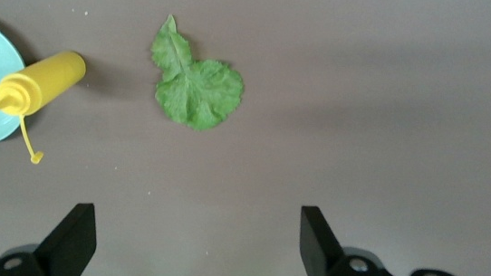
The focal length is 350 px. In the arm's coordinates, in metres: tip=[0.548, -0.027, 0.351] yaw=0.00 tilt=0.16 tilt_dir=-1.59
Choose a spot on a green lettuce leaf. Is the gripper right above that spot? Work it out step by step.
Green lettuce leaf: at (198, 93)
Where the gripper would land: (214, 62)
Offset right in the picture ≈ -0.024 m
Offset up in the picture ≈ -0.045 m
Picture right, in the arm's axes = (cos(yaw), sin(yaw)) = (cos(0.00), sin(0.00)) = (1.000, 0.000)
Picture up, in the arm's axes = (-sin(yaw), cos(yaw)) = (0.000, 1.000)
Move = offset right × picture right + offset up × picture up = -0.024 × (1.000, 0.000) + (-0.045) × (0.000, 1.000) = (-0.024, -0.045) m
Goal = tip + move = (0.548, -0.027) + (-0.024, -0.045) = (0.524, -0.072) m
Length of the move = √((-0.024)² + (-0.045)²) = 0.051 m
Lined up (within 0.02 m)? 0.051 ≥ 0.02, so no
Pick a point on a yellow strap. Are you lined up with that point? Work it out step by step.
Yellow strap: at (35, 157)
Where the gripper would land: (214, 62)
Offset right in the picture ≈ -0.205 m
Offset up in the picture ≈ -0.081 m
Picture right, in the arm's axes = (cos(yaw), sin(yaw)) = (cos(0.00), sin(0.00)) = (1.000, 0.000)
Picture up, in the arm's axes = (-sin(yaw), cos(yaw)) = (0.000, 1.000)
Move = offset right × picture right + offset up × picture up = -0.205 × (1.000, 0.000) + (-0.081) × (0.000, 1.000) = (-0.205, -0.081) m
Goal = tip + move = (0.548, -0.027) + (-0.205, -0.081) = (0.343, -0.108) m
Length of the move = √((-0.205)² + (-0.081)²) = 0.220 m
Lined up (within 0.02 m)? 0.220 ≥ 0.02, so no
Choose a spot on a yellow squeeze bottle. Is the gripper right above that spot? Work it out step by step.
Yellow squeeze bottle: at (24, 91)
Where the gripper would land: (214, 62)
Offset right in the picture ≈ -0.194 m
Offset up in the picture ≈ 0.002 m
Picture right, in the arm's axes = (cos(yaw), sin(yaw)) = (cos(0.00), sin(0.00)) = (1.000, 0.000)
Picture up, in the arm's axes = (-sin(yaw), cos(yaw)) = (0.000, 1.000)
Move = offset right × picture right + offset up × picture up = -0.194 × (1.000, 0.000) + 0.002 × (0.000, 1.000) = (-0.194, 0.002) m
Goal = tip + move = (0.548, -0.027) + (-0.194, 0.002) = (0.354, -0.025) m
Length of the move = √((-0.194)² + 0.002²) = 0.194 m
Lined up (within 0.02 m)? 0.194 ≥ 0.02, so no
